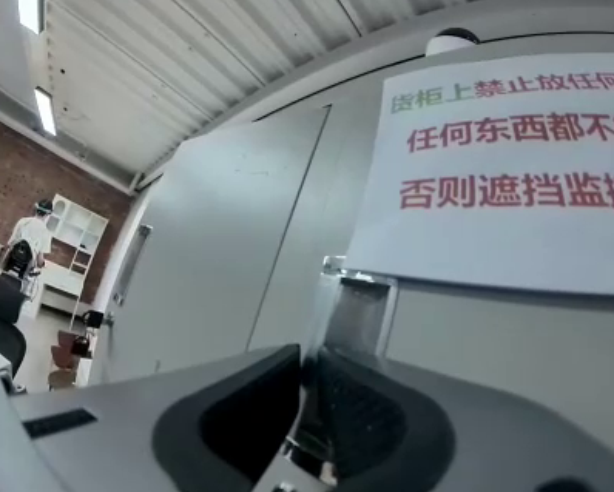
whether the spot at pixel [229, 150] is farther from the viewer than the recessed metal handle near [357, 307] Yes
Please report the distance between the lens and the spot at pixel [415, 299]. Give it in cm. Approximately 11.0 cm
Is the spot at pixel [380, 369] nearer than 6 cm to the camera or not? No
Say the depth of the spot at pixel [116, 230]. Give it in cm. Approximately 346.8 cm
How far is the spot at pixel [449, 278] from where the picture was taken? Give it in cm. Approximately 10.2 cm
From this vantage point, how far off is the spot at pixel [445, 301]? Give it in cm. Approximately 10.5 cm
